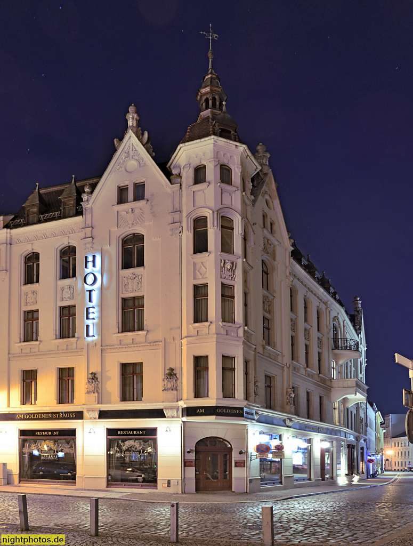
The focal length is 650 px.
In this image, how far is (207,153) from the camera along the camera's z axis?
34938mm

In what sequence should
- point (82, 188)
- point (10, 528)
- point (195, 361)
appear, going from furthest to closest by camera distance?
1. point (82, 188)
2. point (195, 361)
3. point (10, 528)

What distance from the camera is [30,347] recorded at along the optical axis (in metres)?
38.4

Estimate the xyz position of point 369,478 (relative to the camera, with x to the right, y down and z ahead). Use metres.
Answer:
(16.74, 21.09, 66.25)

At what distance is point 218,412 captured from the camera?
31.5 m

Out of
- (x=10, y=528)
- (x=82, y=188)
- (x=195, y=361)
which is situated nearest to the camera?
(x=10, y=528)

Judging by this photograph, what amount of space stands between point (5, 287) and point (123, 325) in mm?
9015

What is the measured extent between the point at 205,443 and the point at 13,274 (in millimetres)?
16416

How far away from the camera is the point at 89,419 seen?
34.9 metres

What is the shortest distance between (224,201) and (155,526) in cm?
1971

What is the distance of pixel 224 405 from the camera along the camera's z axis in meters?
31.8

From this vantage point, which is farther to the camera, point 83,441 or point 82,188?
point 82,188

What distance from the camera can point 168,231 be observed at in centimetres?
3528

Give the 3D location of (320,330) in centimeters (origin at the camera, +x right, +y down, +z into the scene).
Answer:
(944, 481, 5366)

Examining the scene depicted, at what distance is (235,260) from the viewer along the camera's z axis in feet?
111

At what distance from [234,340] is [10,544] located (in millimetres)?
19350

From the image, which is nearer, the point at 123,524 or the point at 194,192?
the point at 123,524

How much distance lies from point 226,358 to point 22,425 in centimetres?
1321

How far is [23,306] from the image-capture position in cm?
3944

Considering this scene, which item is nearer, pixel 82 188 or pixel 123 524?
pixel 123 524

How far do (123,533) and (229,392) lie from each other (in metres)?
16.2

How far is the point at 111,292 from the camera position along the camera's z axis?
3625 cm

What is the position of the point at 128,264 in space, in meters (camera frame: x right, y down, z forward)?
(-4.41, -0.47, 36.53)
